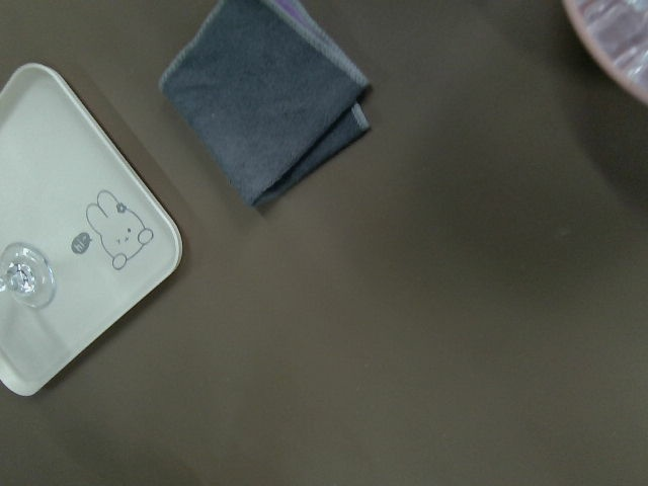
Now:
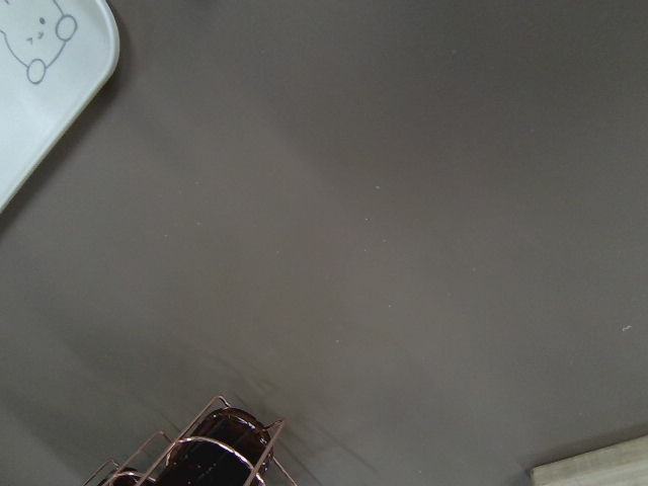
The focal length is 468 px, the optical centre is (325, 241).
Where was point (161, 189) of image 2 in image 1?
[202, 352]
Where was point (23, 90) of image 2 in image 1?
[108, 272]
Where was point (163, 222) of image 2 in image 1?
[201, 376]
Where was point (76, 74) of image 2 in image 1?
[148, 266]
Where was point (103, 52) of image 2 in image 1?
[170, 254]
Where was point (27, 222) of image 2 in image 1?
[95, 366]
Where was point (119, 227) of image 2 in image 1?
[167, 377]
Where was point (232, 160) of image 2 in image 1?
[258, 335]
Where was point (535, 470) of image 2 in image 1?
out of view
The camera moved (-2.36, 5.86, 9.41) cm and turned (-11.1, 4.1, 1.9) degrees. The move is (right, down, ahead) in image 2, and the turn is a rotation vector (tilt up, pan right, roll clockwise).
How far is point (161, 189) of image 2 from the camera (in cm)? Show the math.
Match in image 1: (202, 352)
Lens distortion: small
Corrected for the turn = (202, 352) rotated by (11.1, -4.1, -1.9) degrees = (172, 265)
Disparity in y = 265 − 189 = 76 px
Pixels from centre = 265 − 241 = 24 px
Depth = (focal length × move down − pixels from centre × move ahead) / disparity = (468 × 5.86 − 24 × 9.41) / 76 = (2742.48 − 225.84) / 76 = 2516.64 / 76 = 33.1 cm
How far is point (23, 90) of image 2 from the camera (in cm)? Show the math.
Match in image 1: (108, 272)
Lens distortion: small
Corrected for the turn = (108, 272) rotated by (11.1, -4.1, -1.9) degrees = (64, 188)
Disparity in y = 188 − 90 = 98 px
Pixels from centre = 188 − 241 = -53 px
Depth = (focal length × move down − pixels from centre × move ahead) / disparity = (468 × 5.86 − (-53) × 9.41) / 98 = (2742.48 − (-498.73)) / 98 = 3241.21 / 98 = 33.1 cm
